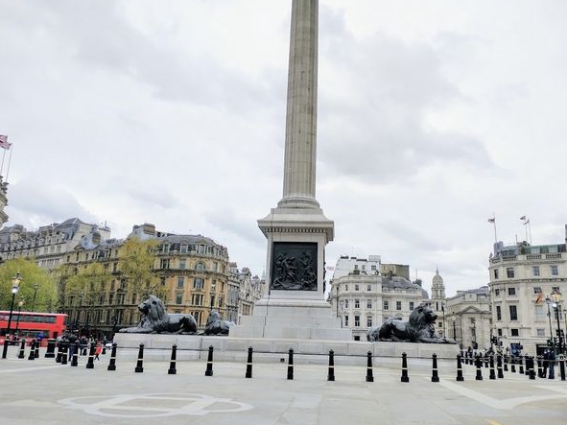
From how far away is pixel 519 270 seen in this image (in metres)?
79.0

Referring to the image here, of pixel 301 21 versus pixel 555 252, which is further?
pixel 555 252

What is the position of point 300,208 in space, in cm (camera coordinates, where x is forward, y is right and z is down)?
(2763, 97, -22)

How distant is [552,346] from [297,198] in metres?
19.4

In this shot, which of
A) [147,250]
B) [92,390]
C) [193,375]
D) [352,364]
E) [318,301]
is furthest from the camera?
[147,250]

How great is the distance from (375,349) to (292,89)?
1666 centimetres

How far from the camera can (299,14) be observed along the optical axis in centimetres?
3192

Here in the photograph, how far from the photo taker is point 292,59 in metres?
31.2

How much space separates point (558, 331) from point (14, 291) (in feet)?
128

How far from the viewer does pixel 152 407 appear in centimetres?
887

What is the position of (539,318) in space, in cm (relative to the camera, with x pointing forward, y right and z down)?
(7529, 3913, 1611)

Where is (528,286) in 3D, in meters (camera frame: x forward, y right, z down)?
(77.31, 38.39, 11.58)

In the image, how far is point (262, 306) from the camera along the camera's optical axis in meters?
25.7

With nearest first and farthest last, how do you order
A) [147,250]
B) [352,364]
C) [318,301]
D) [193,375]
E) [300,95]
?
[193,375] → [352,364] → [318,301] → [300,95] → [147,250]

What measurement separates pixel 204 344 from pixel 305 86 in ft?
54.3

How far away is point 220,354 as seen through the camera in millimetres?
21768

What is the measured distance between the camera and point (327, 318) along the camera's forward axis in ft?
82.4

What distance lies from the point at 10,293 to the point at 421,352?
64964mm

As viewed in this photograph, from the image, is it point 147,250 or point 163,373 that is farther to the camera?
point 147,250

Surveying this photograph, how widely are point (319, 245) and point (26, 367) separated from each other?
571 inches

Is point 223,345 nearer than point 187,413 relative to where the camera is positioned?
No

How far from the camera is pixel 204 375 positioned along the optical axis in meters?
15.2

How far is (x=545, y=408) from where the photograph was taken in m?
10.6
